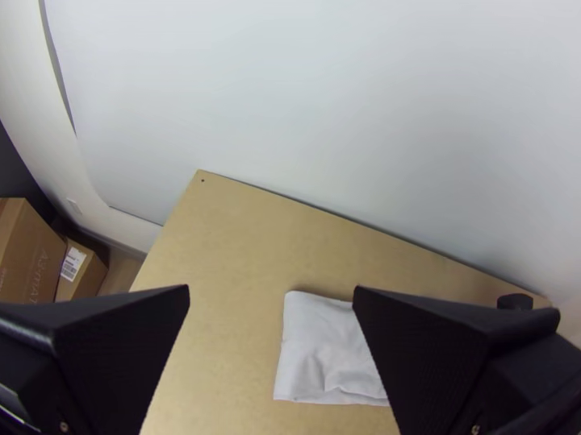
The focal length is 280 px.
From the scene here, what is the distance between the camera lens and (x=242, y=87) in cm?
41.5

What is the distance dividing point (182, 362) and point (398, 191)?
494 mm

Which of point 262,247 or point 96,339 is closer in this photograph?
point 96,339

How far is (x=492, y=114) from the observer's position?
33.4 cm

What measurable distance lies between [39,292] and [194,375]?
36.86 inches

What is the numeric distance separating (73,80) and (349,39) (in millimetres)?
589

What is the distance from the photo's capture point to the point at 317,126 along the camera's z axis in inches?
17.66

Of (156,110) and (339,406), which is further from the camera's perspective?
(156,110)

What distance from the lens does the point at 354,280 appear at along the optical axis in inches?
20.50

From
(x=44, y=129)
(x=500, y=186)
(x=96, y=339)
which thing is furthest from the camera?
(x=44, y=129)

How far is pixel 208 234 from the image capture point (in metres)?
0.506

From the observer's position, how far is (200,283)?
452 millimetres

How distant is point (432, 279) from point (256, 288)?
1.292 ft

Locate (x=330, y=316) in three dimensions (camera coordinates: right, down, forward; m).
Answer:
(0.072, 0.176, 0.469)

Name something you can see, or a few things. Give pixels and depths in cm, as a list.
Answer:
- t-shirt [325,350]: 43.3 cm

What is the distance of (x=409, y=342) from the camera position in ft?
0.226

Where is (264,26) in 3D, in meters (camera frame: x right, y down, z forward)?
(-0.032, -0.270, 0.325)

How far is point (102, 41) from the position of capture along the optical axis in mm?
357
